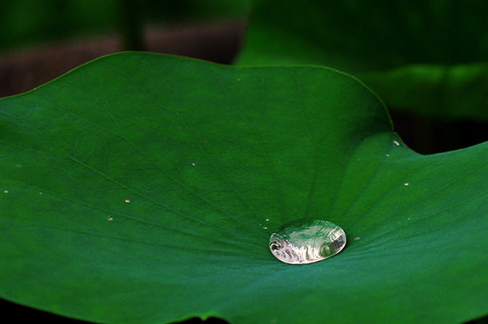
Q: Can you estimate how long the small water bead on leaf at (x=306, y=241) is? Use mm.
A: 39 mm
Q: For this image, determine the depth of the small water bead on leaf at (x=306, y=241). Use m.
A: 0.517 m
